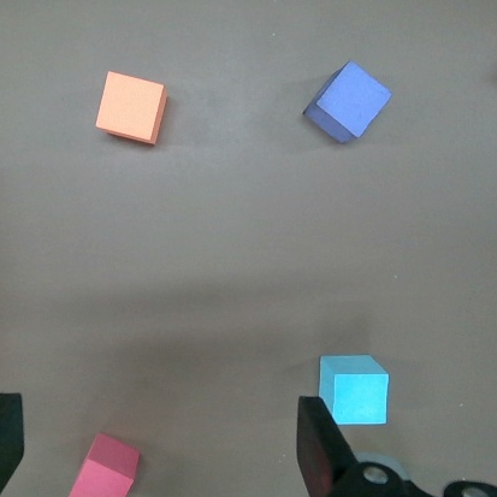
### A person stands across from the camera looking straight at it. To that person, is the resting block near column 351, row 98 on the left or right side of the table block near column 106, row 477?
Left.

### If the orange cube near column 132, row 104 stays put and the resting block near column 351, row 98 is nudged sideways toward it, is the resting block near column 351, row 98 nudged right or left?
Left.

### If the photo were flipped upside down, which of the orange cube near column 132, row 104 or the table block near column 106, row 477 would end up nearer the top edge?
The table block.

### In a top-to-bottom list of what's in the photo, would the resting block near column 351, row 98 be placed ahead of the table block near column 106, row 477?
Yes.

